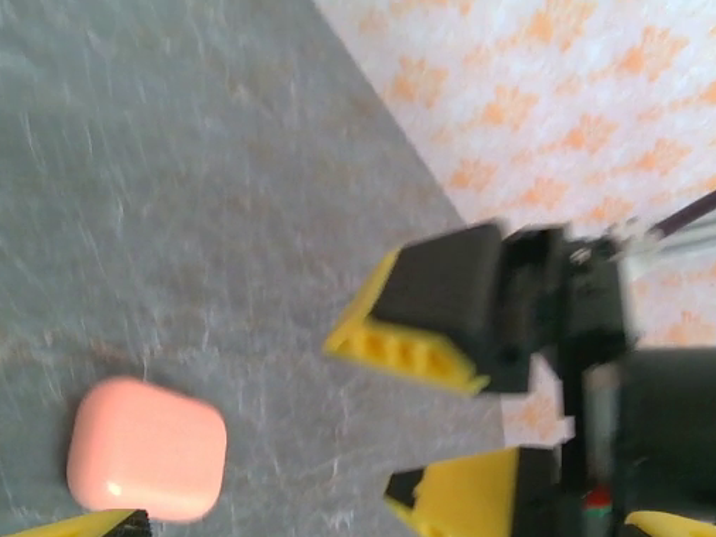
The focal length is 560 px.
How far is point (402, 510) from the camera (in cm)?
24.1
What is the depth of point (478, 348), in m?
0.148
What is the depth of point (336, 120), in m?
0.412
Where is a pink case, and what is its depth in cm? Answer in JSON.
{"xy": [149, 444], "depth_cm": 18.6}
